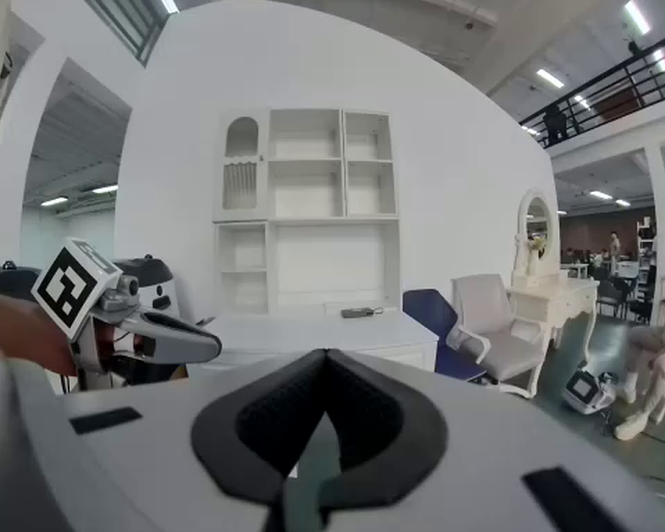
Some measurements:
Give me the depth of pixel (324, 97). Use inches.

Approximately 47.3 inches.

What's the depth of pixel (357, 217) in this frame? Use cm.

It's roughly 106.2 centimetres from the lens.

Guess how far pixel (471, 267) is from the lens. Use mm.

I'd say 1399 millimetres.

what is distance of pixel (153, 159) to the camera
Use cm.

Close to 115.1 centimetres.

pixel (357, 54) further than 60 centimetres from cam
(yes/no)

Yes

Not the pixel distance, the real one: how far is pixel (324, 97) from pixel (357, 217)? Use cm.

It's about 94.3 centimetres.

